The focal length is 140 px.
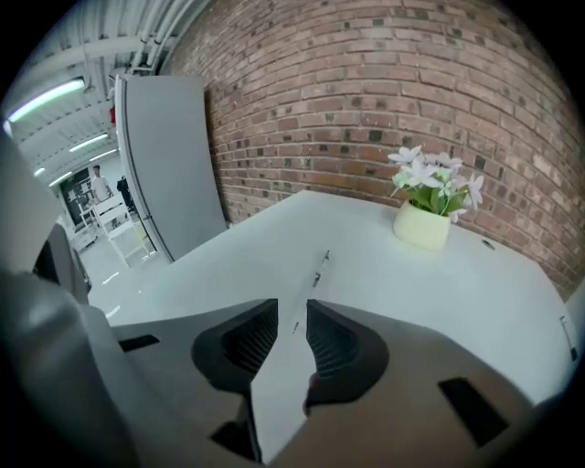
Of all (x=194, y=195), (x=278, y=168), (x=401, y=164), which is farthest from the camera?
(x=194, y=195)

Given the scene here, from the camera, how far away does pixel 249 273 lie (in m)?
0.213

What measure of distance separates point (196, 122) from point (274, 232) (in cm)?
101.0

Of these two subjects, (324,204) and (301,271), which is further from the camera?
(324,204)

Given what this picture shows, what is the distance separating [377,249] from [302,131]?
1.824ft

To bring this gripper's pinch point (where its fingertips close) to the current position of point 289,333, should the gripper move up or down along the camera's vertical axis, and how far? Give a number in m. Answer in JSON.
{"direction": "down", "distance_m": 0.060}

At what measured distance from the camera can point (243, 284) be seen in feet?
0.642

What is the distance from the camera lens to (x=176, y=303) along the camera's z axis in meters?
0.159

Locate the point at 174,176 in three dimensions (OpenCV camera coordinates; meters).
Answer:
(-0.738, -0.359, 0.684)

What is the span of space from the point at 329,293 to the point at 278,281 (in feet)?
0.248

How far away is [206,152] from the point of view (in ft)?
2.657

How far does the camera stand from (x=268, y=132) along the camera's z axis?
0.599 meters

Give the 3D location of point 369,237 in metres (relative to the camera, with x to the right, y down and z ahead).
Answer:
(0.175, 0.008, 0.284)

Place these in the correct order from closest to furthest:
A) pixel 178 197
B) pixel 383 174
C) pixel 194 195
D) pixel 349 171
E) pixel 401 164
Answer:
pixel 401 164 < pixel 383 174 < pixel 349 171 < pixel 178 197 < pixel 194 195

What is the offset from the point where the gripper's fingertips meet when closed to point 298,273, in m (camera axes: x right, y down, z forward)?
(0.019, 0.010, 0.106)

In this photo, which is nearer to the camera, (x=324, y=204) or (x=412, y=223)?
(x=412, y=223)

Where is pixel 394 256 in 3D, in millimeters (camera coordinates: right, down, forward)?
(198, 44, 228)

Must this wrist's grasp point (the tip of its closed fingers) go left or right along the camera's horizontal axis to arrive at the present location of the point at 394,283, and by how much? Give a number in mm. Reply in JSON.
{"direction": "right", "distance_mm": 167}

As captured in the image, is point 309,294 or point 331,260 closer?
point 309,294

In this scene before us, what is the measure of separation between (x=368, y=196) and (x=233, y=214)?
101.9 centimetres

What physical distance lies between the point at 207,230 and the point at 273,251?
3.264 feet

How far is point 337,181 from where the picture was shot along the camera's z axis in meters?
0.540

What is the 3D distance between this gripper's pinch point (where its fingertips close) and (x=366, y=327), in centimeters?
6.6

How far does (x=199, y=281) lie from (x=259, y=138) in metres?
0.738

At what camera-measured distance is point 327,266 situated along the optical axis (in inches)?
8.72

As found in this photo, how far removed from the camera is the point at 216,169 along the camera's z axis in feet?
3.245

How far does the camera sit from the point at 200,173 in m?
0.832
